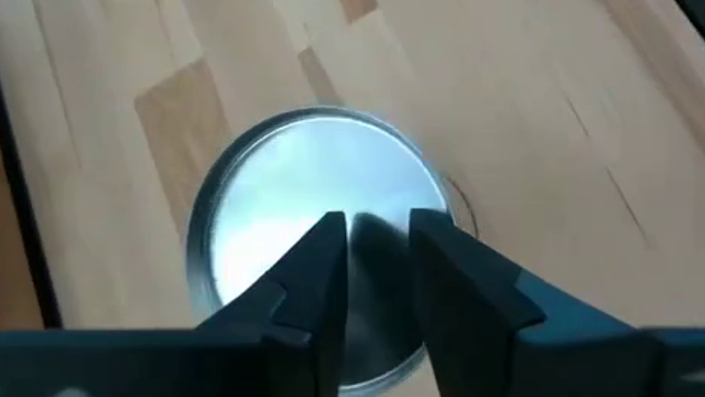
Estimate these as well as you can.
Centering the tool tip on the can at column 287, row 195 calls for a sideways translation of 2.0 cm left.
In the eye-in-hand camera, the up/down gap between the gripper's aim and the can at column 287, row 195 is 0.4 cm up.
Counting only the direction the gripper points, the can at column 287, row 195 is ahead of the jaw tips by 1.0 cm.
